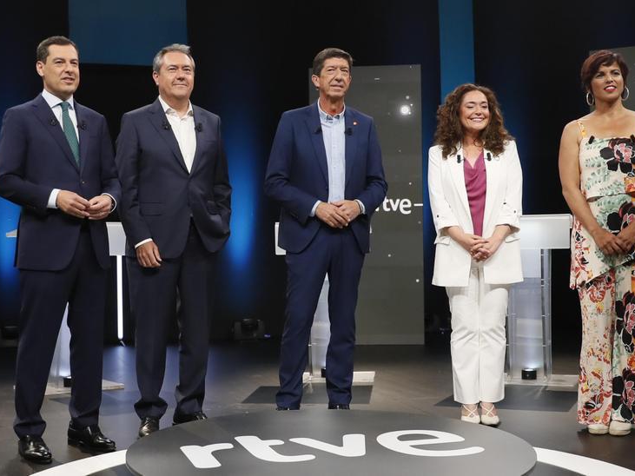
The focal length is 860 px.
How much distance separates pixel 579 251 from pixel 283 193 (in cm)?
129

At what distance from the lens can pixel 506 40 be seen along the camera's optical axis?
7511 mm

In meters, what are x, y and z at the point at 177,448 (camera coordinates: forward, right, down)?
(2.54, -0.41, 0.62)

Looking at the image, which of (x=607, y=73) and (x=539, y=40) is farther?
(x=539, y=40)

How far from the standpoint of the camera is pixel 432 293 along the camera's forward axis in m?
7.61

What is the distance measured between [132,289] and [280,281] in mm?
3805

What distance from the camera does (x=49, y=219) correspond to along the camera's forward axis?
3223mm

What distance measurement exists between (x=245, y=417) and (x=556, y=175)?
200 inches

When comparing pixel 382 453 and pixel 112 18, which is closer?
pixel 382 453

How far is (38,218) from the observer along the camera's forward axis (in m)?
3.22

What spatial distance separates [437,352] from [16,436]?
3418 millimetres

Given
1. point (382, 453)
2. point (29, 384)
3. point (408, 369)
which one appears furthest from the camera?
point (408, 369)

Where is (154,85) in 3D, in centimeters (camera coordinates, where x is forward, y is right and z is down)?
(726, -139, -129)

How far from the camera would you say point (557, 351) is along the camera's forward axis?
6.23 meters

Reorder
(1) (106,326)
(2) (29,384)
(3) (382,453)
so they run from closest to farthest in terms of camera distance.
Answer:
1. (3) (382,453)
2. (2) (29,384)
3. (1) (106,326)

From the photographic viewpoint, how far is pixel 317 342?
204 inches

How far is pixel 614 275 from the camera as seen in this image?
3.66 meters

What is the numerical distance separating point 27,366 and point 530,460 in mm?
1890

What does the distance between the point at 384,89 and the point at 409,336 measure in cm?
189

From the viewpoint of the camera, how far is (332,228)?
148 inches

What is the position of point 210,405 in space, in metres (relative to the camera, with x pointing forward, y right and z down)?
(4.38, -0.55, 0.86)

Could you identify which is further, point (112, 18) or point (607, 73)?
point (112, 18)

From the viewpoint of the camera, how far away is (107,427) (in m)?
3.82
